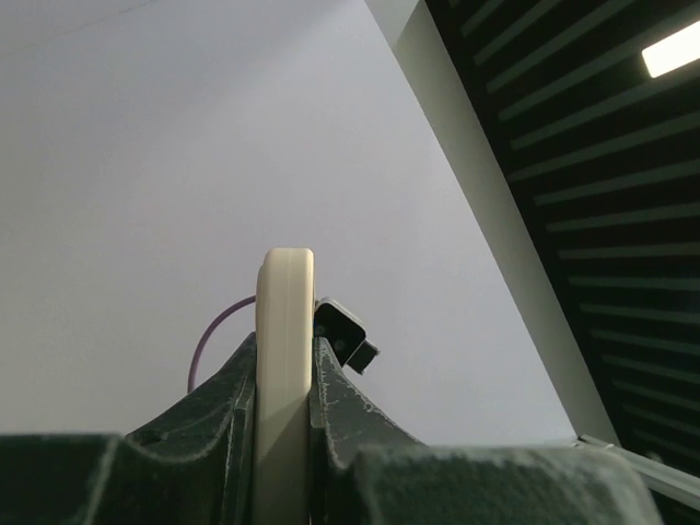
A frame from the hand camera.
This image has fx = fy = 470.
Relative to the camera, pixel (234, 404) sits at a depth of 87 mm.
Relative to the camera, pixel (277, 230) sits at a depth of 800 mm.
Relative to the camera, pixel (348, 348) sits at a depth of 350 mm.
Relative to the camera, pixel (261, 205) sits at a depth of 797 mm.
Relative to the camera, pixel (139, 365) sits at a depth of 724 mm.
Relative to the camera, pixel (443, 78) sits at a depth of 2802 mm.
